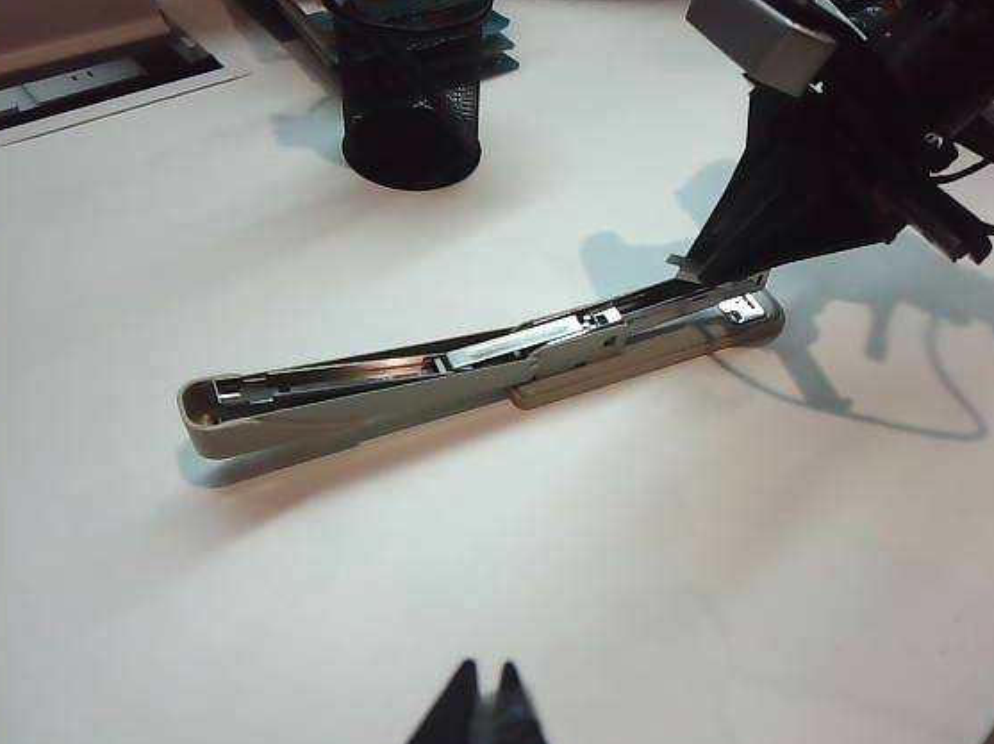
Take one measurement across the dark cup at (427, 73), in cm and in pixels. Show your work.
Real span ≈ 7.7 cm
Edges: (342, 68), (479, 77)
Span in pixels = sqrt((479 - 342)^2 + (77 - 68)^2) = 137 px
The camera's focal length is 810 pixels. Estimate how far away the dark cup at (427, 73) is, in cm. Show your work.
Depth = focal length * real span / span in pixels = 810 * 7.7 / 137 = 45.5 cm
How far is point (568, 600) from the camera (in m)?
0.321
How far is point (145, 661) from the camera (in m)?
0.288
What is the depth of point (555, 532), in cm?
34.0
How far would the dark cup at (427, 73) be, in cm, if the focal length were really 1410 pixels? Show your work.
Depth = focal length * real span / span in pixels = 1410 * 7.7 / 137 = 79.2 cm
